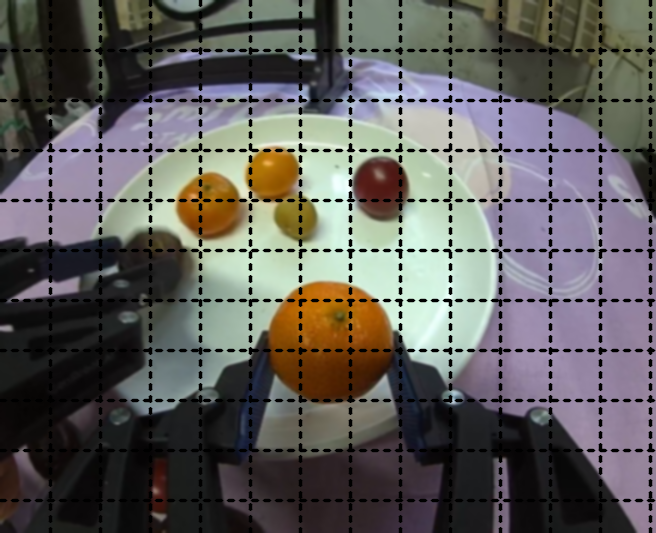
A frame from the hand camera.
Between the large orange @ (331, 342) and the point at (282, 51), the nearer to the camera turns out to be the large orange @ (331, 342).
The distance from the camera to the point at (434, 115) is 28.3 cm.
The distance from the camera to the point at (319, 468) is 12.0 cm.
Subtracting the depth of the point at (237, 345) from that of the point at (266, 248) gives 3.9 cm.
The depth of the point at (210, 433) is 6.4 cm.
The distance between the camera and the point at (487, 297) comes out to 13.5 cm.
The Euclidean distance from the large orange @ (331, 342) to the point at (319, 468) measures 7.7 cm.
